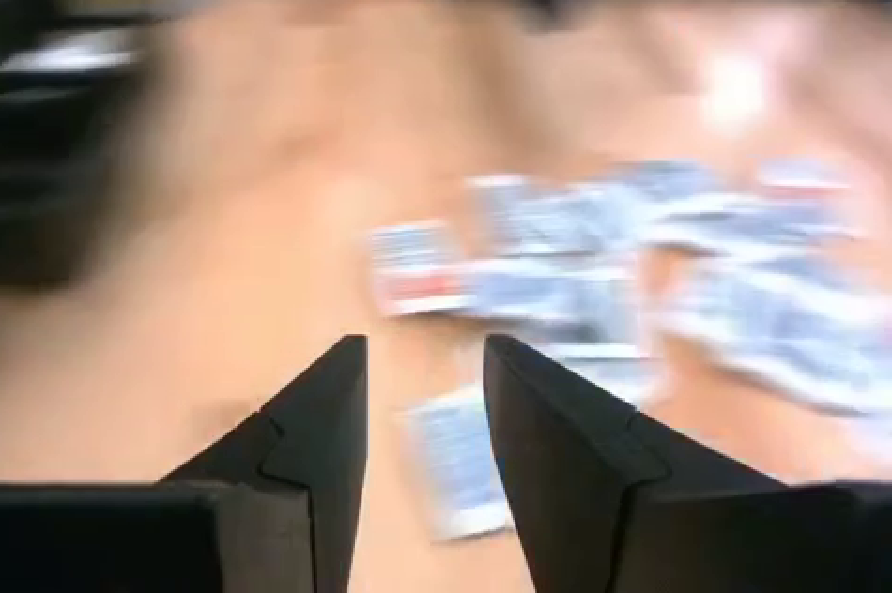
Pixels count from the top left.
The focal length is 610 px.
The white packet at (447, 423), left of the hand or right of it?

Right.

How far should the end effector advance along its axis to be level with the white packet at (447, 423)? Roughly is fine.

That'd be 8 centimeters.

